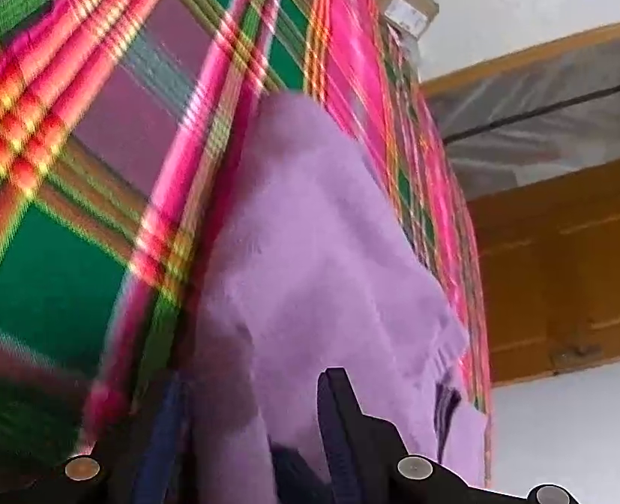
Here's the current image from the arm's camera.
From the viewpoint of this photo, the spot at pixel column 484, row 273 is 1936 mm away.
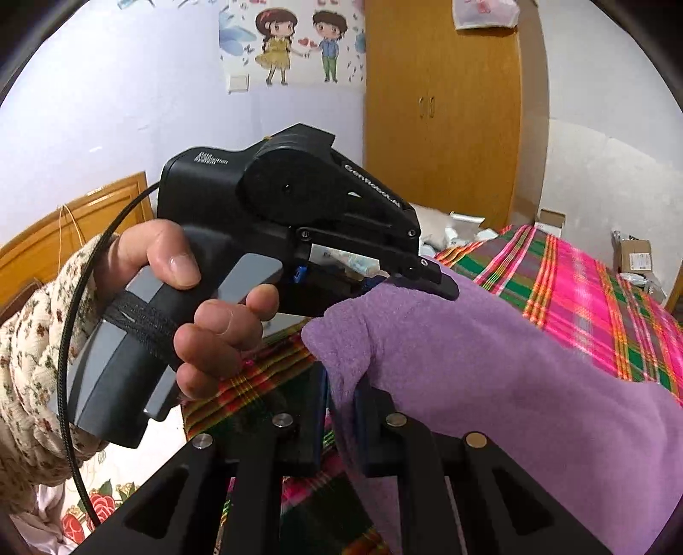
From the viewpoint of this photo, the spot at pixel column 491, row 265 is 330 mm away.
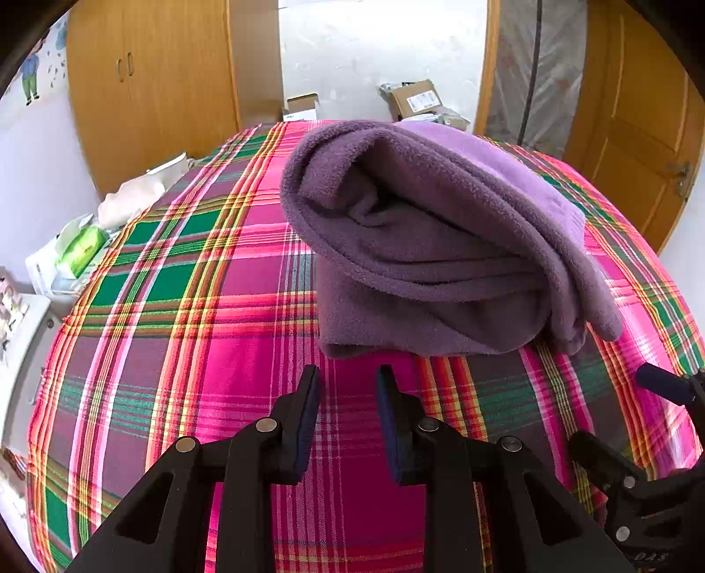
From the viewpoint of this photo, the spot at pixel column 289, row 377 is 128 mm away.
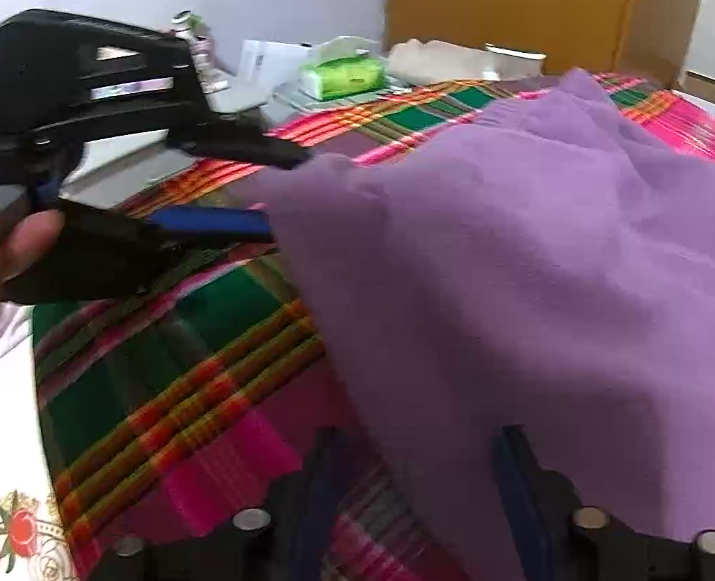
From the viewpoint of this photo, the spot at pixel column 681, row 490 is 92 mm away.
